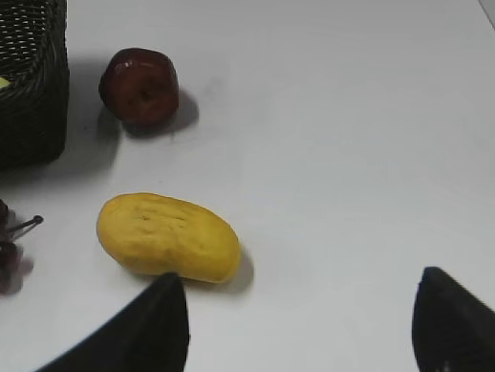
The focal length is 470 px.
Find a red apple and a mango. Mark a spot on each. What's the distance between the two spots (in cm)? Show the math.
Red apple: at (139, 86), depth ~ 42.5 cm
Mango: at (167, 238), depth ~ 32.4 cm
Gap across the image ~ 14.2 cm
Depth gap = 42.5 - 32.4 = 10.1 cm
Total distance = sqrt(gap across the image**2 + depth gap**2) = sqrt(14.2**2 + 10.1**2) = 17.4 cm
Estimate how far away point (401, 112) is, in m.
0.477
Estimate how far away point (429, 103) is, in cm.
48.5
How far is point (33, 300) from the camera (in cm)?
35.7
